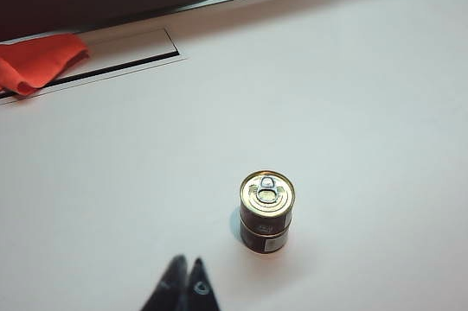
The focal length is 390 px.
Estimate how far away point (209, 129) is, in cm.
54.5
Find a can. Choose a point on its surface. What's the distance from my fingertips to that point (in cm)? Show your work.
Where the fingertips would meet: pixel (188, 273), depth: about 9.5 cm
Can: pixel (266, 192), depth: about 38.7 cm
Ahead = object depth - fingertip depth = 38.7 - 9.5 = 29.2 cm
Right of the fingertips: about 4.8 cm
Down from the fingertips: about 3.7 cm
Distance = sqrt(ahead^2 + right^2 + down^2) = sqrt(29.2^2 + 4.8^2 + 3.7^2) = 29.8 cm
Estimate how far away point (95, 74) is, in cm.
63.4
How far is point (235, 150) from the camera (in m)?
0.516
